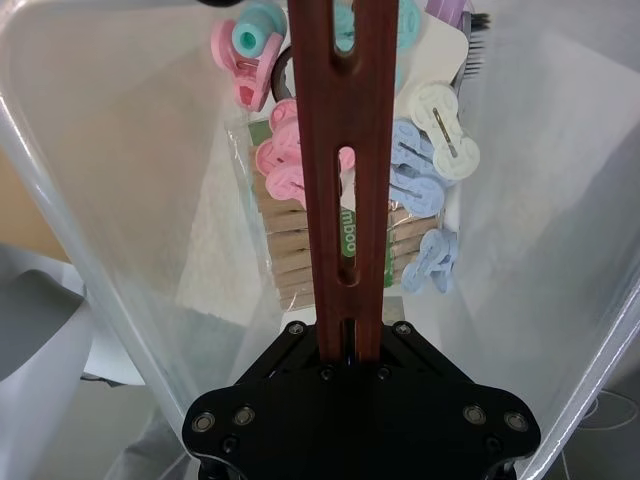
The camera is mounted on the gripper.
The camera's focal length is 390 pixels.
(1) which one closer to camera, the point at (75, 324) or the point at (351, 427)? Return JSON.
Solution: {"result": "point at (351, 427)"}
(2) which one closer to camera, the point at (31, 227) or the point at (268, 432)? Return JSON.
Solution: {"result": "point at (268, 432)"}
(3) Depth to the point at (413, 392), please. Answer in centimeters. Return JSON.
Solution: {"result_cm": 11.6}
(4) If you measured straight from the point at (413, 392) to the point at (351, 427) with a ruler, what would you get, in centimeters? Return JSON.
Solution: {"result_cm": 2.2}
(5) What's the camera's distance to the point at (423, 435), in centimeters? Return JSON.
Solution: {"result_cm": 10.3}
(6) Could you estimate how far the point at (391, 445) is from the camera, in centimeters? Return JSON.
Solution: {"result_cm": 10.1}
